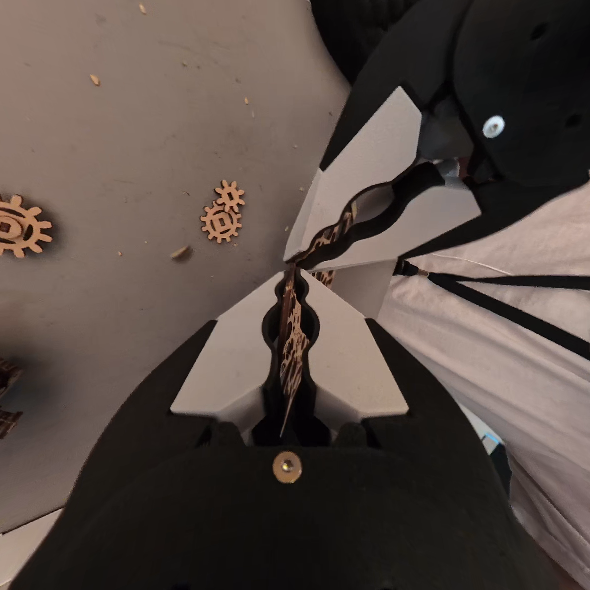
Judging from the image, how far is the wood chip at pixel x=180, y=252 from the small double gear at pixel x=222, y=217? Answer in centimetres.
3.7 cm.
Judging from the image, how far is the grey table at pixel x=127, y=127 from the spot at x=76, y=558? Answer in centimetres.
16.5 cm.
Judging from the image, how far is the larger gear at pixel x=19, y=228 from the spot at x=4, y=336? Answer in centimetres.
6.5 cm.
